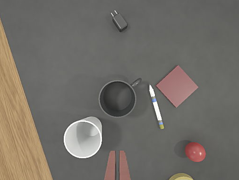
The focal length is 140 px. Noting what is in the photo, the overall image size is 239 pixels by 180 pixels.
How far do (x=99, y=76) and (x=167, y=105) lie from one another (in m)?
0.228

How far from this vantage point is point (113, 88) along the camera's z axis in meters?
0.426

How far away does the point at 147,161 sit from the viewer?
17.10 inches

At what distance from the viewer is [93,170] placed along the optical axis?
1.424ft

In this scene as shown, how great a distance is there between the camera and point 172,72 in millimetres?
423

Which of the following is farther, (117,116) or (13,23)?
(13,23)

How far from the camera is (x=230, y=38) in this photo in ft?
1.405

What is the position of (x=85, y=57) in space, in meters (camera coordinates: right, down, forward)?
(-0.105, -0.101, 0.427)

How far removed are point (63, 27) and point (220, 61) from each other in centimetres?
49.3

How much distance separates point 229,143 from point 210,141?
59 millimetres

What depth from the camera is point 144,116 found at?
0.432 meters

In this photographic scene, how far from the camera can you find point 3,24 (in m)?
0.425

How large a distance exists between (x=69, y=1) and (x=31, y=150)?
4.394 feet

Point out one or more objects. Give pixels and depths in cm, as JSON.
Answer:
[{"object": "charger", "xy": [119, 22], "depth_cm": 40.0}, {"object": "tile", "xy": [176, 86], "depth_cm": 42.4}, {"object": "marker", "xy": [156, 107], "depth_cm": 41.9}, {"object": "mug", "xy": [118, 98], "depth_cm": 42.6}, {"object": "cup", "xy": [84, 137], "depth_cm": 40.6}, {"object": "ball", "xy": [195, 151], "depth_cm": 38.5}]

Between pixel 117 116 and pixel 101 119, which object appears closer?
pixel 117 116

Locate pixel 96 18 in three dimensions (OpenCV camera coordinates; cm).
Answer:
(-7.1, -21.7, 42.5)

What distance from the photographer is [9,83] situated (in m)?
1.256
